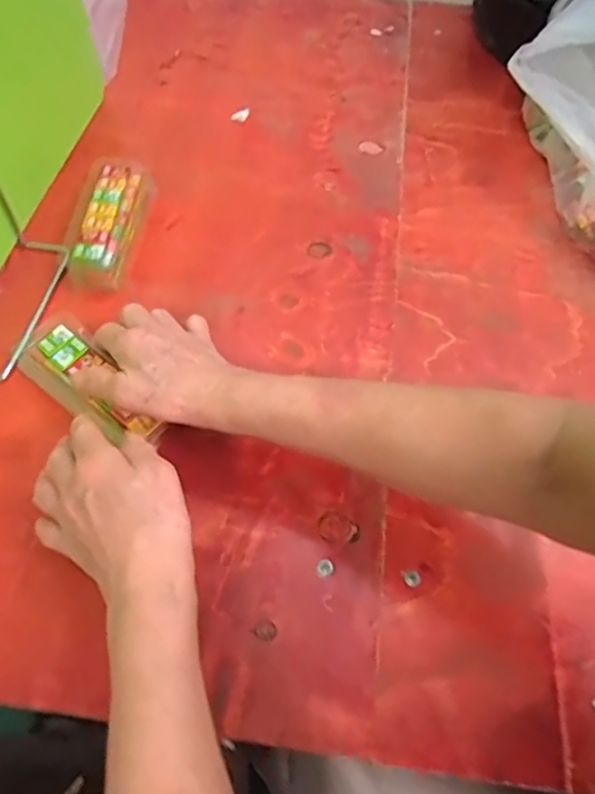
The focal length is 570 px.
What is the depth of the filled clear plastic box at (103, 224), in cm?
51.8
